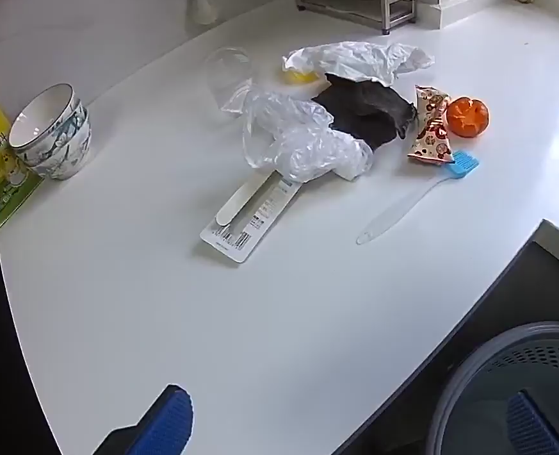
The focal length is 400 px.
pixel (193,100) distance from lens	55.0 centimeters
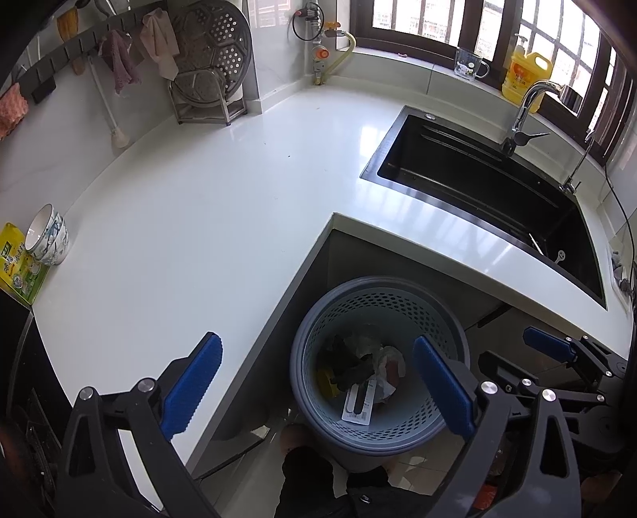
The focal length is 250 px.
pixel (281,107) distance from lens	56.2 centimeters
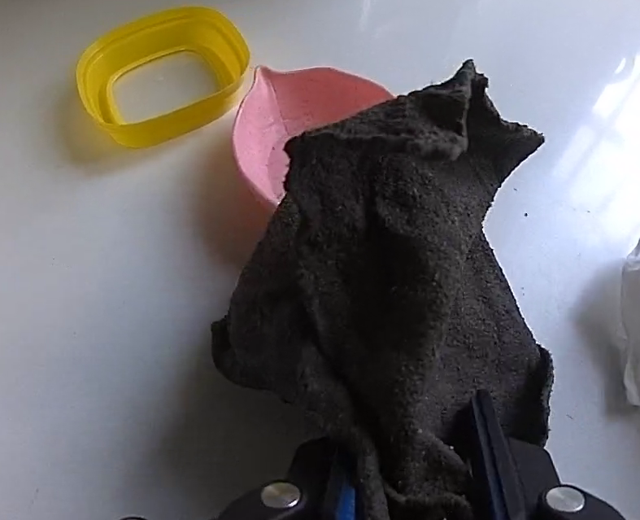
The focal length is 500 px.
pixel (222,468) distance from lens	13.1 centimeters
